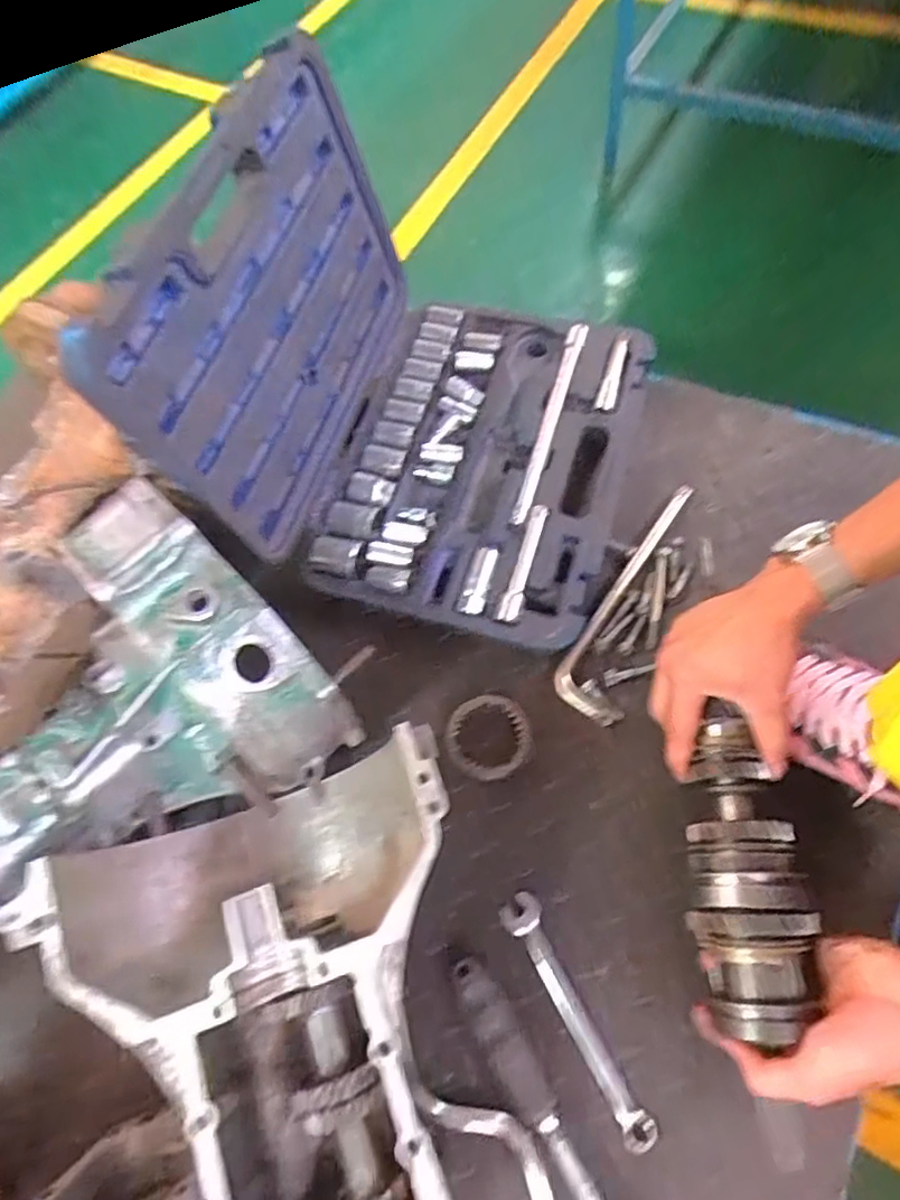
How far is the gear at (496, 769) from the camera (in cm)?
59.2
